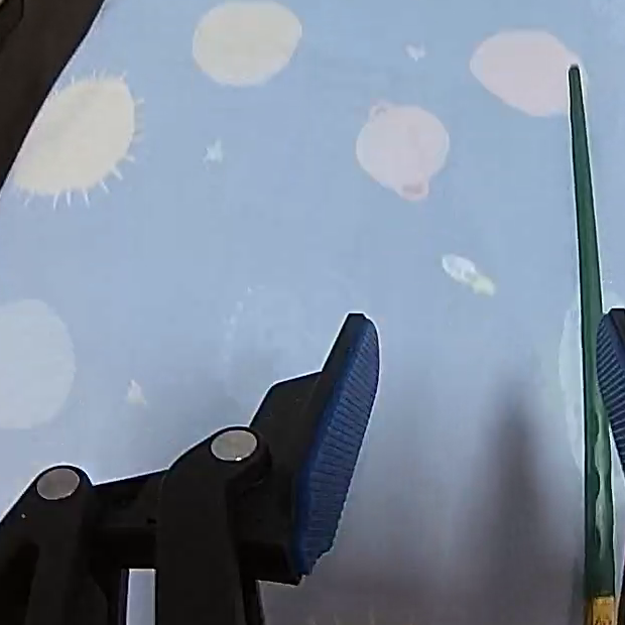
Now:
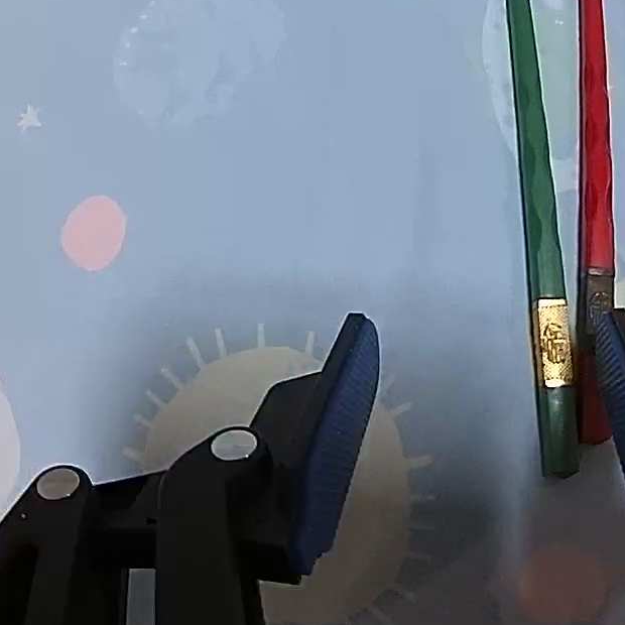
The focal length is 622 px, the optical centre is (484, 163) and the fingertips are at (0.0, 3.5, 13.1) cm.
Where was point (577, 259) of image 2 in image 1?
out of view
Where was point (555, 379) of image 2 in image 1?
out of view
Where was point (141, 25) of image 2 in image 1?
[239, 317]
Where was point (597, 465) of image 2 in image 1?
out of view
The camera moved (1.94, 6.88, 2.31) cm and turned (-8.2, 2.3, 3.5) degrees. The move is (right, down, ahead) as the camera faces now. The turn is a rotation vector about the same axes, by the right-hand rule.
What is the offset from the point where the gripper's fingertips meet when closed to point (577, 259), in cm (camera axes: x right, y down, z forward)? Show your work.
Same point in image 1: out of view, so can't triangulate
Depth ≈ 14.7 cm
Right of the camera = (x - centre x) * depth / focal length = (577 - 484) * 14.7 / 622 = 2.2 cm
Down from the camera = (y - centre y) * depth / focal length = (259 - 163) * 14.7 / 622 = 2.3 cm
Offset = (right, down, depth) - fingertips = (2.2, 2.3, 14.7) - (0.0, 3.5, 13.1) = (2.2, -1.2, 1.6) cm
Between the fingers? no
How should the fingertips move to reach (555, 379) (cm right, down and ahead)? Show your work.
Same point in image 1: out of view, so can't triangulate
Depth ≈ 13.0 cm
Right of the camera ≈ 1.6 cm
Down from the camera ≈ 4.7 cm
Offset = (right, down, depth) - fingertips = (1.6, 4.7, 13.0) - (0.0, 3.5, 13.1) = (1.6, 1.2, -0.1) cm
Between the fingers? maybe
